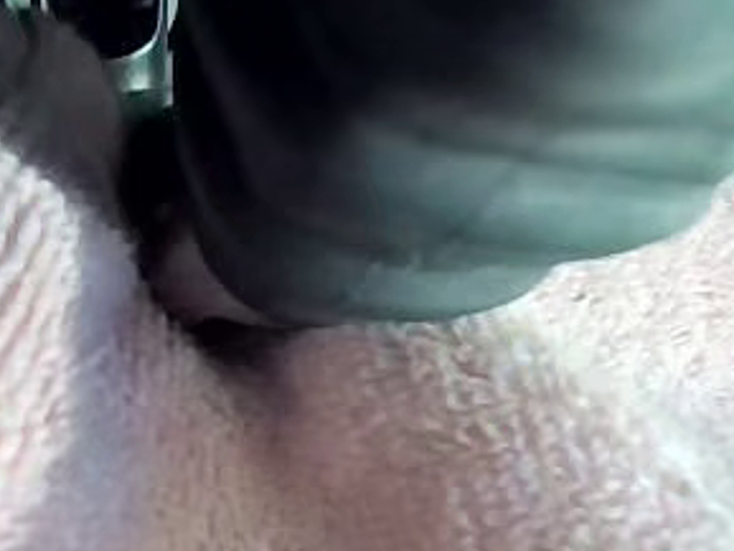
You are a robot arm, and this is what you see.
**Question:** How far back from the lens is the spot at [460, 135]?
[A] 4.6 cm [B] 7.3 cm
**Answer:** B

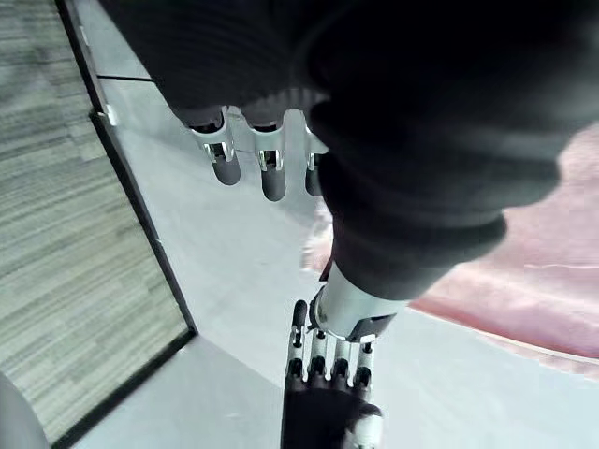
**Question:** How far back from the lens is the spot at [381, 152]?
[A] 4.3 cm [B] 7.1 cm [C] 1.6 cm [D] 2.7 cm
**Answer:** B

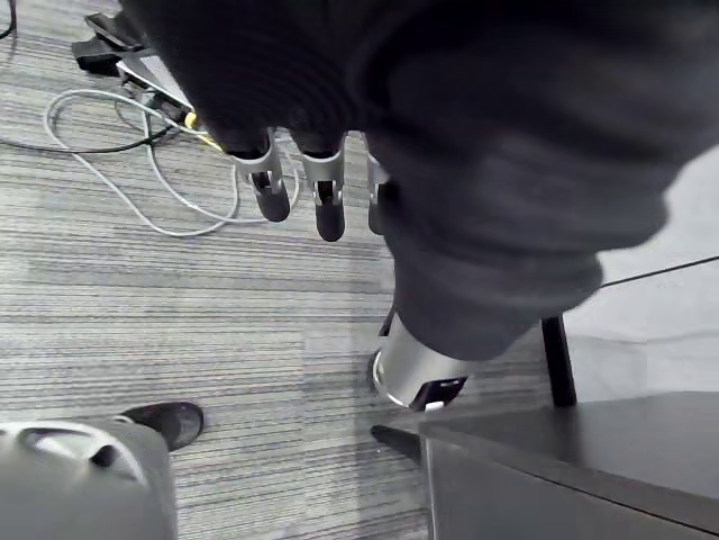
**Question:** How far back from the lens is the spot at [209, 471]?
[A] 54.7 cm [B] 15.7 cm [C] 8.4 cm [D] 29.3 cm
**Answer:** A

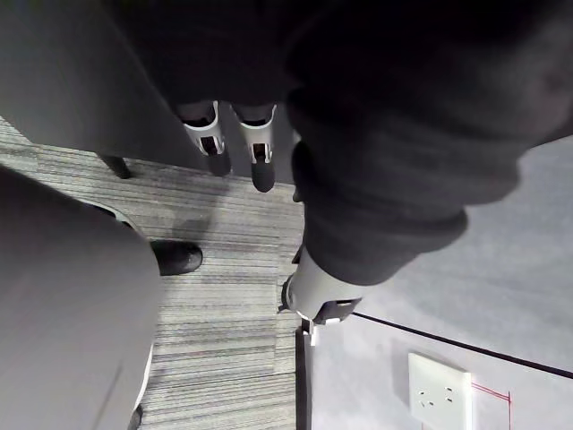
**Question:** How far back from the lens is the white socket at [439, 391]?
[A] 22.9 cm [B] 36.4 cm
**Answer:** B

